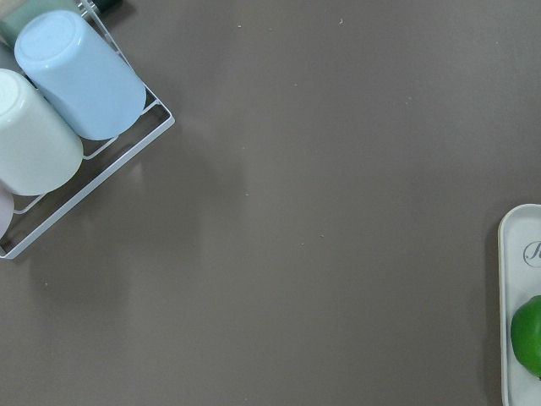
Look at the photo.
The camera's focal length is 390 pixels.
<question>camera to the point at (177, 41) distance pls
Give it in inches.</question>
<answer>18.0 inches</answer>
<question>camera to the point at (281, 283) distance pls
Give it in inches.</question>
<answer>15.6 inches</answer>
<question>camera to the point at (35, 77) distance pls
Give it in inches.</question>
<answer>11.0 inches</answer>
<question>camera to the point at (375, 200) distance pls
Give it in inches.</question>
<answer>16.3 inches</answer>
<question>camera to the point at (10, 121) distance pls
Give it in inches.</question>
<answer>10.7 inches</answer>
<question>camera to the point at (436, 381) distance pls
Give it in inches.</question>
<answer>14.7 inches</answer>
